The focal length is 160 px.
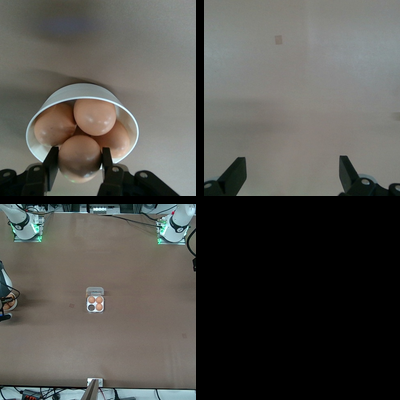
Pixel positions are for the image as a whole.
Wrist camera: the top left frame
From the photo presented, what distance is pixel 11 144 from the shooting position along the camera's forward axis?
22.7cm

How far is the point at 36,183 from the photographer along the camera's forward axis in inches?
3.70

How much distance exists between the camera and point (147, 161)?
29.4 centimetres

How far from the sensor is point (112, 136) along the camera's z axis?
0.557 feet

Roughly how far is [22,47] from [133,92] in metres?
0.13

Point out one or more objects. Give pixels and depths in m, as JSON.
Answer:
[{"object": "round white bowl", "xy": [83, 92], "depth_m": 0.150}, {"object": "egg", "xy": [79, 158], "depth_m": 0.130}]

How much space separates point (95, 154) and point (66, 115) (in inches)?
1.87

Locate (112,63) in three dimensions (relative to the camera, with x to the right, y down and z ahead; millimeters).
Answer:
(16, -37, 173)

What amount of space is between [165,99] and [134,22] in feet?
0.36

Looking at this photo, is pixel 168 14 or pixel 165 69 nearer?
pixel 168 14

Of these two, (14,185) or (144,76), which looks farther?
(144,76)

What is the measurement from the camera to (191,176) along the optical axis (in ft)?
1.14

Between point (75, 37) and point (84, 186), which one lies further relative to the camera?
point (84, 186)

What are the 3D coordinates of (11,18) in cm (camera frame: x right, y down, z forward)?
(-7.7, -7.1, 13.6)

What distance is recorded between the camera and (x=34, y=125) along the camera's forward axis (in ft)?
0.51

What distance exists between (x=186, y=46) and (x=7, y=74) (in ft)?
0.64

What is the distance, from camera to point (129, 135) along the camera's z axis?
0.596 feet

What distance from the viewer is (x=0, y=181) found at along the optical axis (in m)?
0.10
